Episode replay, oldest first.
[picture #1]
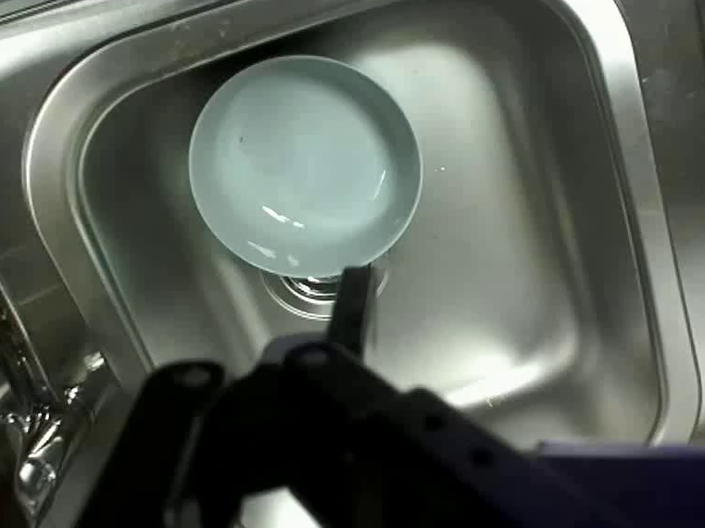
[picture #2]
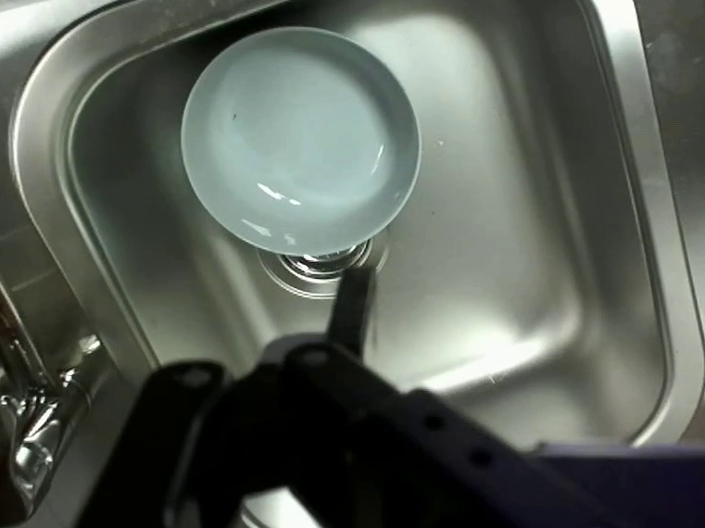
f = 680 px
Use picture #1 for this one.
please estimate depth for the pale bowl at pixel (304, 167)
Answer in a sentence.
The depth of the pale bowl at pixel (304, 167) is 22.5 inches.
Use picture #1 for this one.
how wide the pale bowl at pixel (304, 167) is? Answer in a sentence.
The true width of the pale bowl at pixel (304, 167) is 7.2 inches.
